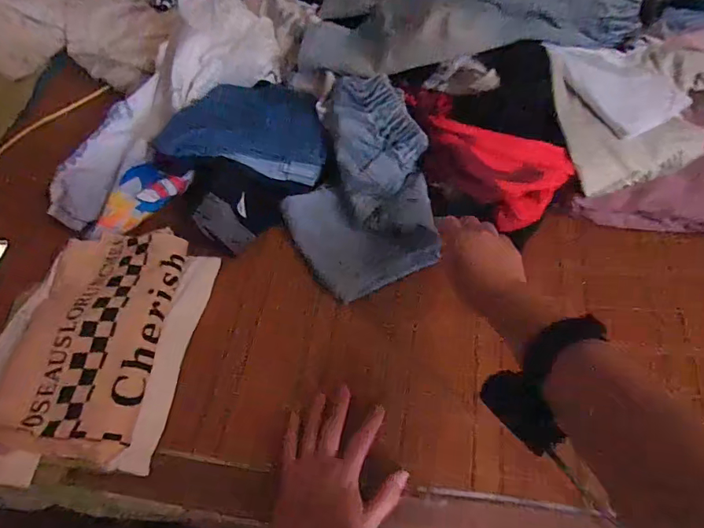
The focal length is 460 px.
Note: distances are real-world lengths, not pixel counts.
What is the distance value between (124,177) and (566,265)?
0.65 meters

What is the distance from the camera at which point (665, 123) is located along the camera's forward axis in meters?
0.60

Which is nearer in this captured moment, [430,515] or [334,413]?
[430,515]

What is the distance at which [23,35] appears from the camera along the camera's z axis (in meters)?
0.95

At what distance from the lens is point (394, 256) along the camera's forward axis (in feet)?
2.00

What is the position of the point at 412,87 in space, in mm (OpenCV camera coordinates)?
(84, -244, 633)

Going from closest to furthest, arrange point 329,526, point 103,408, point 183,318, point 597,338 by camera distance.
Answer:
point 597,338
point 329,526
point 103,408
point 183,318

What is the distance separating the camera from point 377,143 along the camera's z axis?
0.63 metres

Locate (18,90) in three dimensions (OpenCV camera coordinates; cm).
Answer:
(-68.4, -35.6, 94.6)

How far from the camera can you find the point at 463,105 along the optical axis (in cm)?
62.2

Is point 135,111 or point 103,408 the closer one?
point 103,408

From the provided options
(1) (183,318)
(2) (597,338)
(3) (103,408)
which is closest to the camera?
(2) (597,338)

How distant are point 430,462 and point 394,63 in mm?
506

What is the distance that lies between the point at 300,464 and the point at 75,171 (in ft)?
1.86

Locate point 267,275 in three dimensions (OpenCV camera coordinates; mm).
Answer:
(-116, 15, 627)

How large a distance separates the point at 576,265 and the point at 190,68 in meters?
0.64

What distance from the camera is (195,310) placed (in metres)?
0.60

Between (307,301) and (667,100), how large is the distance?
0.57 metres

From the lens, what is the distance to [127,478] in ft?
1.62

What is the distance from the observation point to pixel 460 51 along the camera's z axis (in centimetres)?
61.4

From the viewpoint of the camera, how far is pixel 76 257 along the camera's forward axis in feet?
2.02

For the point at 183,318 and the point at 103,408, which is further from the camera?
the point at 183,318

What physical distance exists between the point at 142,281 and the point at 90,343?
0.318 feet
